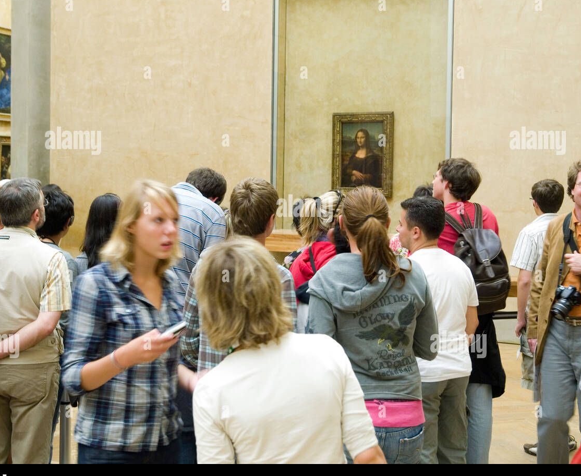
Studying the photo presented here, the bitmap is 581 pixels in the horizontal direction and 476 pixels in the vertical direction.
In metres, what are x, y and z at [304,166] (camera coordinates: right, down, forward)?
(0.24, -1.26, 11.79)

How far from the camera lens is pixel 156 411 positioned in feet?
7.83

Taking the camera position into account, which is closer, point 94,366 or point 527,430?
point 94,366

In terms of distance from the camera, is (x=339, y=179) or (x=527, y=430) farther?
(x=339, y=179)

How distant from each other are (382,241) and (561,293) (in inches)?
65.3

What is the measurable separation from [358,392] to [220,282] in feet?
1.72

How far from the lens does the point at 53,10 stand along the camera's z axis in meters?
13.2

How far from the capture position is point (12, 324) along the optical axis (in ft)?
12.0

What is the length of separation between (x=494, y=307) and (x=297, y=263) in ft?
4.20

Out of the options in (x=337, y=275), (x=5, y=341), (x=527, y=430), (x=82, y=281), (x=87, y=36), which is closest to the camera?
(x=82, y=281)

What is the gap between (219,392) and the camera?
1.90 meters

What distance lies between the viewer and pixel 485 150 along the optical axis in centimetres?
1007

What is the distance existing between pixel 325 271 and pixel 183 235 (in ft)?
5.67

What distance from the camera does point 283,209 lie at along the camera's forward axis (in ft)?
38.3

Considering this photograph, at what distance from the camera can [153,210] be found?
2.46 m

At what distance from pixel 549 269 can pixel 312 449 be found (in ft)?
8.75

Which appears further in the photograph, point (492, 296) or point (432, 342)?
point (492, 296)

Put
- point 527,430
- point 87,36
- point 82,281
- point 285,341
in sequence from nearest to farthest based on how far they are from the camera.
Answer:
point 285,341, point 82,281, point 527,430, point 87,36

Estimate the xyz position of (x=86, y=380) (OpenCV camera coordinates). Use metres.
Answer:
(-0.67, 0.47, 2.26)

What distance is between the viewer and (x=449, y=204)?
14.3ft

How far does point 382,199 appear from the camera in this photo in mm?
3005

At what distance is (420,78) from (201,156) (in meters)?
4.03

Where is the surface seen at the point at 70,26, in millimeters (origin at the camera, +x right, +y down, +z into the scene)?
(-4238, -4064, 13085)
